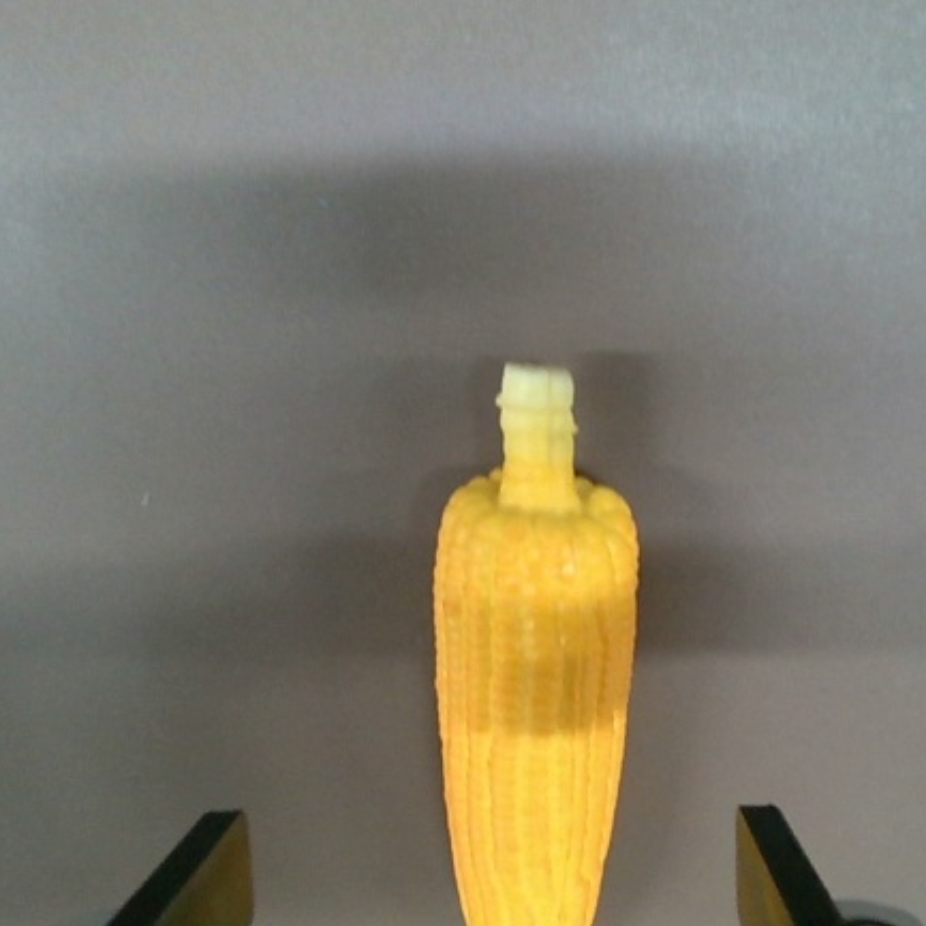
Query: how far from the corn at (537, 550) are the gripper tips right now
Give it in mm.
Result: approximately 61 mm
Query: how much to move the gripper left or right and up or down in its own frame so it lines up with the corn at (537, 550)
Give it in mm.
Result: right by 8 mm and up by 48 mm
